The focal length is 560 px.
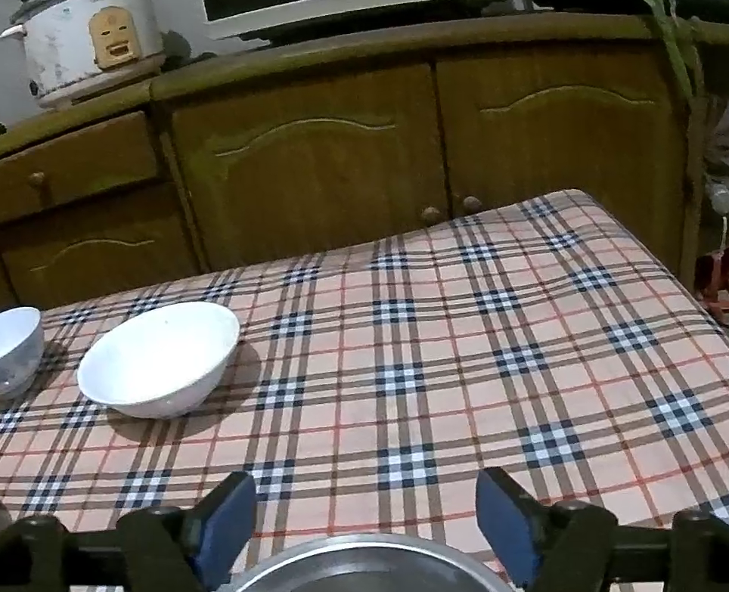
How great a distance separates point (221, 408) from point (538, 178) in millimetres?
552

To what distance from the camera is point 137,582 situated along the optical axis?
0.215 feet

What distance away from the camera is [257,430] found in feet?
1.44

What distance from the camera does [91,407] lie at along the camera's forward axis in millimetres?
498

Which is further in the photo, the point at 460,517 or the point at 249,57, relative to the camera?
the point at 249,57

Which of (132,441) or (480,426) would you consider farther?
(132,441)

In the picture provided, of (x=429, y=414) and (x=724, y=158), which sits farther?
(x=724, y=158)

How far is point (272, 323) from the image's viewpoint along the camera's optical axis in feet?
1.88

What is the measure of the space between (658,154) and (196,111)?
673 mm

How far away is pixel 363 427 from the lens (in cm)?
42.3

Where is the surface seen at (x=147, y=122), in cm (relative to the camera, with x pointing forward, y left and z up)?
(74.0, 30.8, 25.2)

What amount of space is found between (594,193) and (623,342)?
40.6 cm

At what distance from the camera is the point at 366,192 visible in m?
0.80

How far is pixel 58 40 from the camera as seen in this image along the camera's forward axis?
816 mm

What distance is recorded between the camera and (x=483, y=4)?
0.77 metres

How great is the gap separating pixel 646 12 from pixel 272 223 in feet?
2.06

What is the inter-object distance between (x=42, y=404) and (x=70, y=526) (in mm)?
196

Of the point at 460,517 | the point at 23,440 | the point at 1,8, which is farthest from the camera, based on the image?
the point at 1,8

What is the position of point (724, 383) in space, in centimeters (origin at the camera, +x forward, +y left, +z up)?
(36.9, -27.9, -6.2)

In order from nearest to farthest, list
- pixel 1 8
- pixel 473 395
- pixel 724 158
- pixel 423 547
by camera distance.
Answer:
1. pixel 423 547
2. pixel 473 395
3. pixel 724 158
4. pixel 1 8

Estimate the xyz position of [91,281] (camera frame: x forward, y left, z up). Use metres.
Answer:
(0.884, 0.465, 0.032)

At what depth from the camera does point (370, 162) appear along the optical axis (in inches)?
30.61

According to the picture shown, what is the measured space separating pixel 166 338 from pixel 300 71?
0.41m
